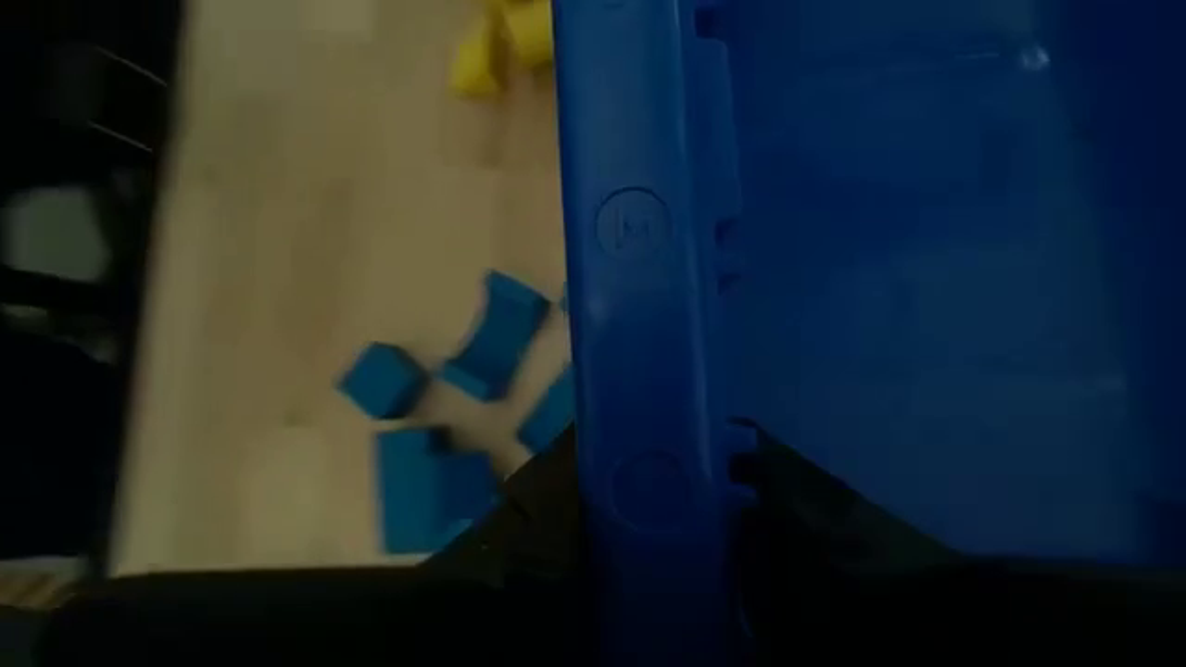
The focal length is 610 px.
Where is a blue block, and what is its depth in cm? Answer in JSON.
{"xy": [484, 367], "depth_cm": 30.6}
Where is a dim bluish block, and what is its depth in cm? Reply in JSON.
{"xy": [438, 488], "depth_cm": 29.8}
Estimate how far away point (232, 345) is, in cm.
33.9
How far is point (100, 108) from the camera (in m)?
0.314
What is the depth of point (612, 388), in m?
0.073
